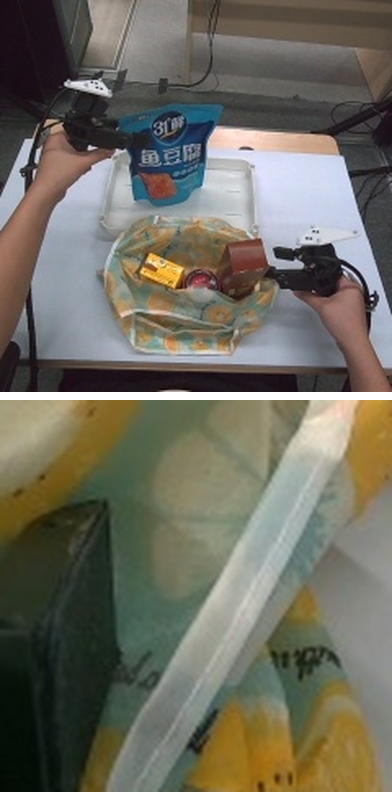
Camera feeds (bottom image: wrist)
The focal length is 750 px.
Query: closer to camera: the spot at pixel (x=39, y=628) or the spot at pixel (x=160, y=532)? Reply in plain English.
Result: In the depth comparison of the spot at pixel (x=39, y=628) and the spot at pixel (x=160, y=532), the closer one is the spot at pixel (x=39, y=628).
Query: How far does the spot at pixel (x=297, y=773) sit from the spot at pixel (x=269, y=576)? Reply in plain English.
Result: Measured in 3D, the distance from the spot at pixel (x=269, y=576) to the spot at pixel (x=297, y=773) is 3.8 cm.
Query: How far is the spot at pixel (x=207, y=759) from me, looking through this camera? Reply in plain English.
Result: The spot at pixel (x=207, y=759) lies at roughly 10.7 cm from the camera.
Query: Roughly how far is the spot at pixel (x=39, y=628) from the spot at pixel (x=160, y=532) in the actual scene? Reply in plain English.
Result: The estimated distance from the spot at pixel (x=160, y=532) to the spot at pixel (x=39, y=628) is 3.9 cm.
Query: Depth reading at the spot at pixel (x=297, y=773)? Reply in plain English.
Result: Looking through the camera, the spot at pixel (x=297, y=773) is about 12.1 cm away.
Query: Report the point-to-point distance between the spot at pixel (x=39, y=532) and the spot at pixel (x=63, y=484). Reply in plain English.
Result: The vector from the spot at pixel (x=39, y=532) to the spot at pixel (x=63, y=484) has a length of 0.6 cm.
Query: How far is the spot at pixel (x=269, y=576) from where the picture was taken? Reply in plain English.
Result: From the lens, the spot at pixel (x=269, y=576) is about 9.9 cm away.
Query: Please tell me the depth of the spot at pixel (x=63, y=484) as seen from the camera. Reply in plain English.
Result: Seen from the camera, the spot at pixel (x=63, y=484) lies at a depth of 8.2 cm.
